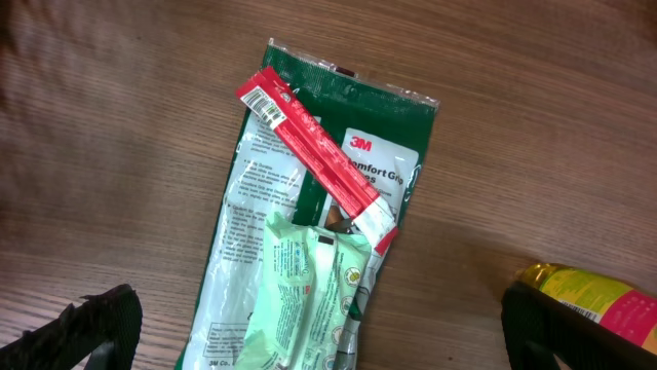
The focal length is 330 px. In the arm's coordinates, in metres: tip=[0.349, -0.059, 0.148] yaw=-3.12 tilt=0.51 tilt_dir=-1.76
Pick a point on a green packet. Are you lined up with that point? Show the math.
Green packet: pixel (315, 258)
Going straight down, the gripper lands at: (305, 244)
Offset right in the picture ≈ 0.006 m
Offset up in the picture ≈ -0.009 m
Picture right, in the arm's axes = (cos(yaw), sin(yaw)) = (cos(-3.12), sin(-3.12)) = (-1.000, -0.022)
Picture up, in the arm's axes = (-sin(yaw), cos(yaw)) = (0.022, -1.000)
Move = offset right · picture right + offset up · picture up = 0.006 · (-1.000, -0.022) + (-0.009) · (0.022, -1.000) = (-0.006, 0.009) m
Goal = tip + move = (0.349, -0.059) + (-0.006, 0.009) = (0.343, -0.050) m
Distance to move = √((-0.006)² + 0.009²) = 0.011 m
Lined up (within 0.02 m)? 0.011 < 0.02, so yes
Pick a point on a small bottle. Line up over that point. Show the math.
Small bottle: pixel (608, 301)
Going straight down, the gripper lands at: (305, 244)
Offset right in the picture ≈ 0.194 m
Offset up in the picture ≈ -0.035 m
Picture right, in the arm's axes = (cos(yaw), sin(yaw)) = (cos(-3.12), sin(-3.12)) = (-1.000, -0.022)
Picture up, in the arm's axes = (-sin(yaw), cos(yaw)) = (0.022, -1.000)
Move = offset right · picture right + offset up · picture up = 0.194 · (-1.000, -0.022) + (-0.035) · (0.022, -1.000) = (-0.195, 0.031) m
Goal = tip + move = (0.349, -0.059) + (-0.195, 0.031) = (0.154, -0.028) m
Distance to move = √((-0.195)² + 0.031²) = 0.197 m
Lined up before the move (within 0.02 m)? 0.197 ≥ 0.02, so no
